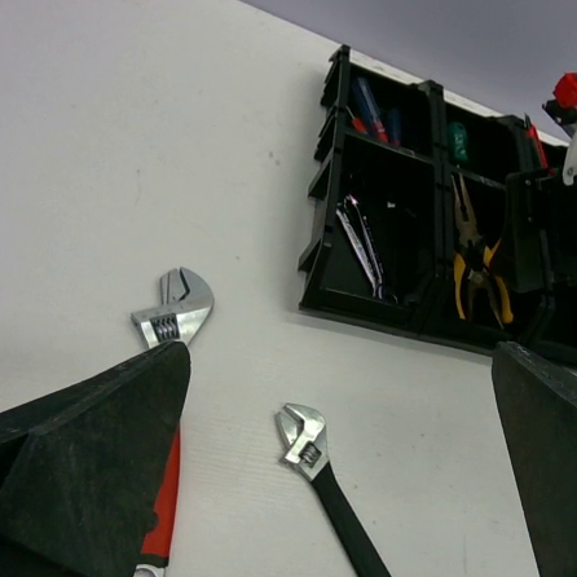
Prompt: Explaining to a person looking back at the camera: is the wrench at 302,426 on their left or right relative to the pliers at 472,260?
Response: right

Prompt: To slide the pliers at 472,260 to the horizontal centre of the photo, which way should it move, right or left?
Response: left

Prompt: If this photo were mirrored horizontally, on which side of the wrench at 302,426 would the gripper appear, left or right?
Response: left

